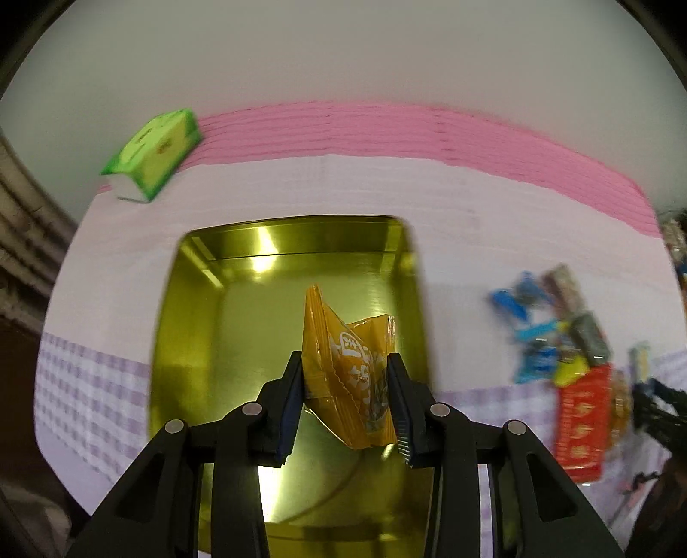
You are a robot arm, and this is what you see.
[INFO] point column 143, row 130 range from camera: 0.253 m
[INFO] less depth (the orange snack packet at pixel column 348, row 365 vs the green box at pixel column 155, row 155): the orange snack packet
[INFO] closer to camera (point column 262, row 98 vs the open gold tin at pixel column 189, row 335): the open gold tin at pixel column 189, row 335
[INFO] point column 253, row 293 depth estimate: 0.219 m
